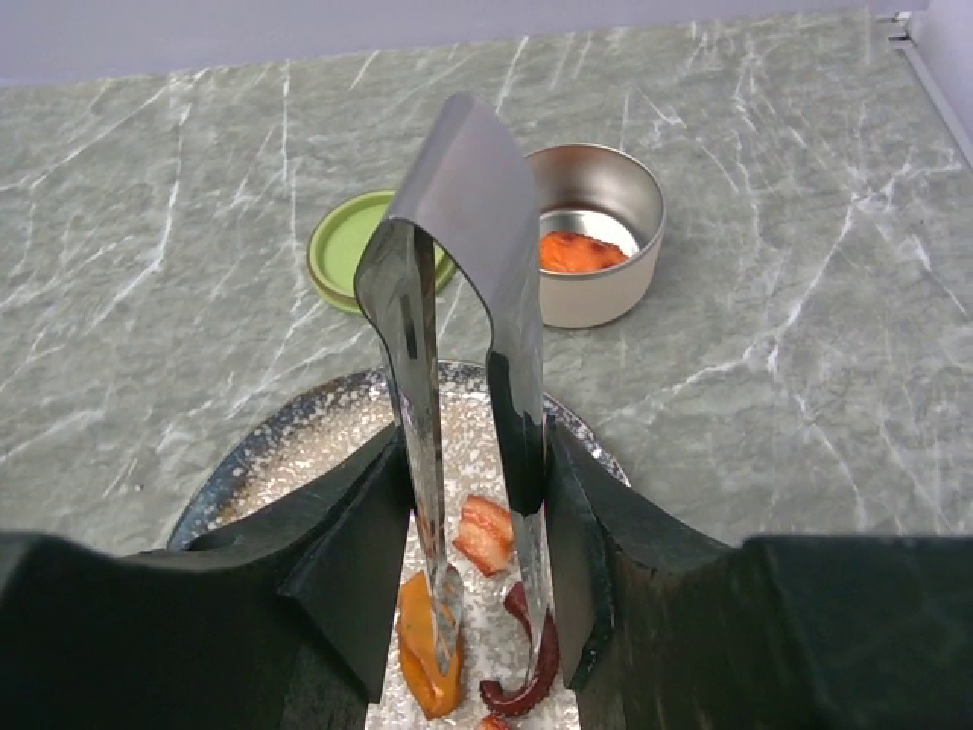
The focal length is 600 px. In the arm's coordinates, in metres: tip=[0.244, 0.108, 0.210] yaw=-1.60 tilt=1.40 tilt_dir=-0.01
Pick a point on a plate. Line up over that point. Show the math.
Plate: pixel (309, 437)
Going straight down, the gripper lands at: (476, 436)
Gap right in the image ≈ -0.138 m
Gap up in the image ≈ 0.086 m
Image right, in the arm's axes = (cos(yaw), sin(yaw)) = (cos(-1.60), sin(-1.60)) = (-0.029, -1.000)
Image up, in the arm's axes = (-sin(yaw), cos(yaw)) = (1.000, -0.029)
Move = gap right × image right + gap up × image up = -0.138 × (-0.029, -1.000) + 0.086 × (1.000, -0.029) = (0.090, 0.136) m
Target = tip + move = (0.244, 0.108) + (0.090, 0.136) = (0.334, 0.244) m
Length of the move = √(0.090² + 0.136²) = 0.163 m
Lined up before the move (within 0.02 m)? 0.163 ≥ 0.02, so no
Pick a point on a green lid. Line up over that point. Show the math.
Green lid: pixel (339, 239)
Going straight down, the gripper lands at: (476, 436)
Gap right in the image ≈ -0.142 m
Gap up in the image ≈ 0.251 m
Image right, in the arm's axes = (cos(yaw), sin(yaw)) = (cos(-1.60), sin(-1.60)) = (-0.029, -1.000)
Image up, in the arm's axes = (-sin(yaw), cos(yaw)) = (1.000, -0.029)
Move = gap right × image right + gap up × image up = -0.142 × (-0.029, -1.000) + 0.251 × (1.000, -0.029) = (0.255, 0.135) m
Target = tip + move = (0.244, 0.108) + (0.255, 0.135) = (0.499, 0.243) m
Length of the move = √(0.255² + 0.135²) = 0.289 m
Lined up before the move (within 0.02 m)? 0.289 ≥ 0.02, so no
